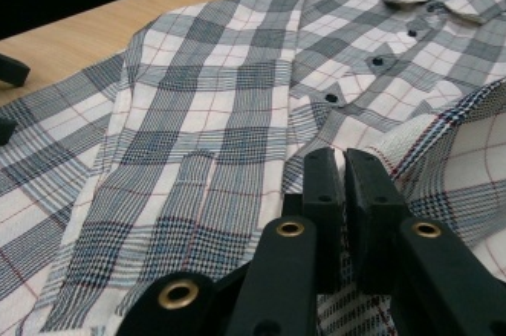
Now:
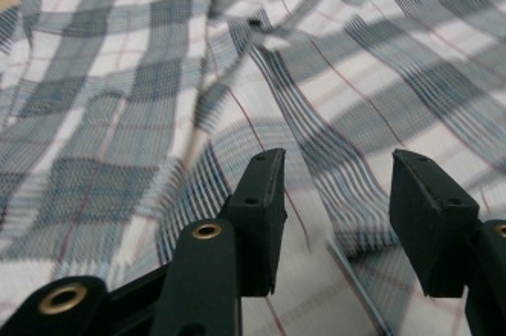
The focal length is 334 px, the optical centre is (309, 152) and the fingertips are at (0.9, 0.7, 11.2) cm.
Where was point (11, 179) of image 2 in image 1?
[118, 229]
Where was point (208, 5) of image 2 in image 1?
[290, 75]
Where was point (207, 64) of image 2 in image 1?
[289, 136]
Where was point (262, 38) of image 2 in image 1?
[338, 115]
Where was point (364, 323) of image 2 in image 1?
out of view
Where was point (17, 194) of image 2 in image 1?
[124, 245]
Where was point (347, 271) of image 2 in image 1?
out of view
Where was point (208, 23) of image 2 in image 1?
[290, 94]
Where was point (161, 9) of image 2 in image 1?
[246, 74]
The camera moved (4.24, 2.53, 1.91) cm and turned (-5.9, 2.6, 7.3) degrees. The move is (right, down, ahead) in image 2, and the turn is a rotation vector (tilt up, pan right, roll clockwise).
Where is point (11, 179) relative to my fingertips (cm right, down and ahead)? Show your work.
Match in image 1: (118, 229)
Lens distortion: small
Without the rotation = (118, 229) rotated by (5.9, -2.6, -7.3) degrees = (111, 220)
Shift in x = 111 - 11 = 100 px
Pixels from centre = 111 - 309 = -198 px
Depth = (focal length × move right - pixels from centre × move ahead) / shift = (334 × 4.24 - (-198) × 1.91) / 100 = (1416.16 - (-378.18)) / 100 = 1794.34 / 100 = 17.9 cm
Right of the camera ≈ -16.2 cm
Down from the camera ≈ 1.5 cm
Offset = (right, down, depth) - fingertips = (-16.2, 1.5, 17.9) - (0.9, 0.7, 11.2) = (-17.1, 0.8, 6.7) cm
Between the fingers? no
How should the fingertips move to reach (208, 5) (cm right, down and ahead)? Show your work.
Match in image 1: (290, 75)
Lens distortion: small
Without the rotation = (290, 75) rotated by (5.9, -2.6, -7.3) degrees = (262, 42)
Shift in x = 262 - 208 = 54 px
Pixels from centre = 262 - 309 = -47 px
Depth = (focal length × move right - pixels from centre × move ahead) / shift = (334 × 4.24 - (-47) × 1.91) / 54 = (1416.16 - (-89.77)) / 54 = 1505.93 / 54 = 27.9 cm
Right of the camera ≈ -8.5 cm
Down from the camera ≈ -12.5 cm
Offset = (right, down, depth) - fingertips = (-8.5, -12.5, 27.9) - (0.9, 0.7, 11.2) = (-9.4, -13.2, 16.7) cm
Between the fingers? no
